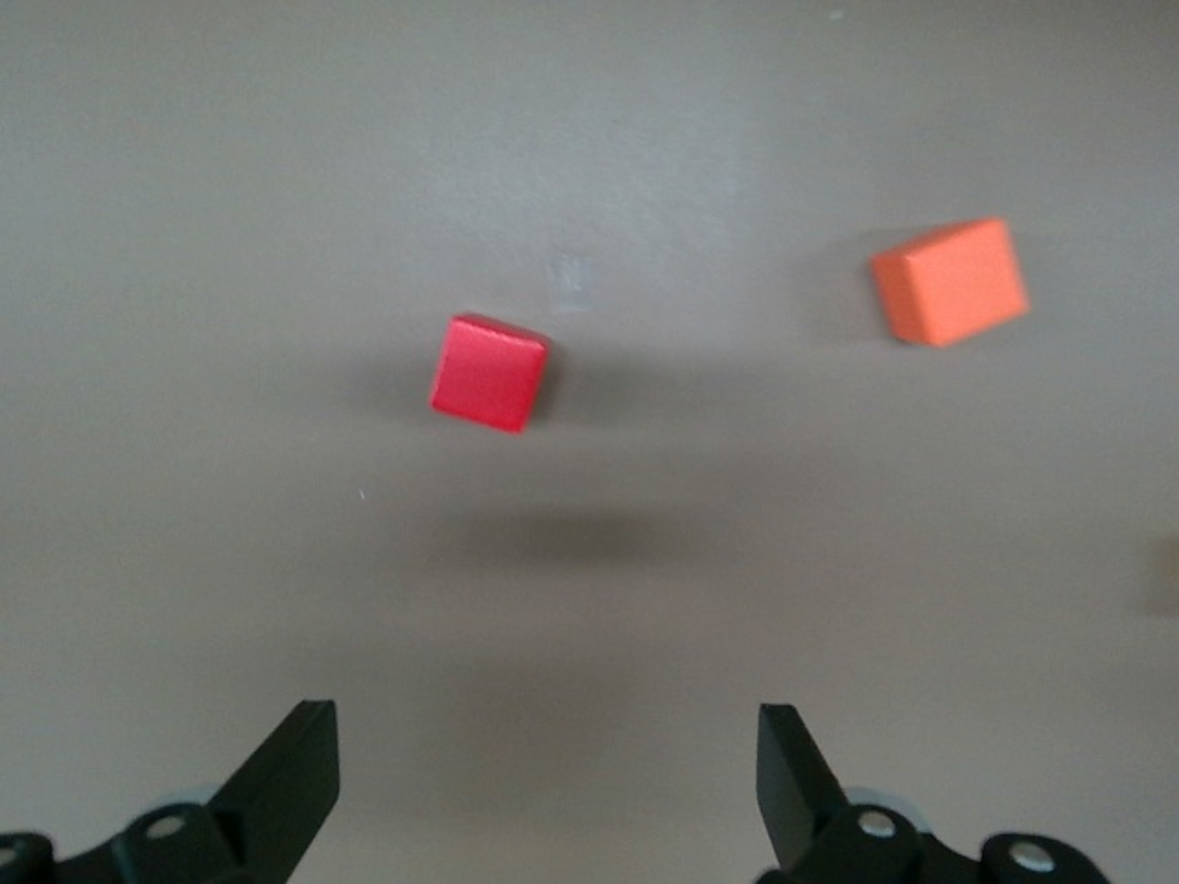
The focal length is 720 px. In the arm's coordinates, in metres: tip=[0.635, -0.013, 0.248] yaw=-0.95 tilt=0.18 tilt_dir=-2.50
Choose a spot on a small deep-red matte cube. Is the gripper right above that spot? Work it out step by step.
Small deep-red matte cube: pixel (490, 374)
Spot straight below the gripper: (574, 438)
Error right in the picture ≈ -0.040 m
Error up in the picture ≈ 0.046 m
Picture right, in the arm's axes = (cos(yaw), sin(yaw)) = (cos(-0.95), sin(-0.95)) = (0.582, -0.813)
Picture up, in the arm's axes = (-sin(yaw), cos(yaw)) = (0.813, 0.582)
Move = error right × picture right + error up × picture up = -0.040 × (0.582, -0.813) + 0.046 × (0.813, 0.582) = (0.014, 0.059) m
Goal = tip + move = (0.635, -0.013) + (0.014, 0.059) = (0.649, 0.046) m
Distance to move = √(0.014² + 0.059²) = 0.061 m
Lined up (within 0.02 m)? 0.061 ≥ 0.02, so no
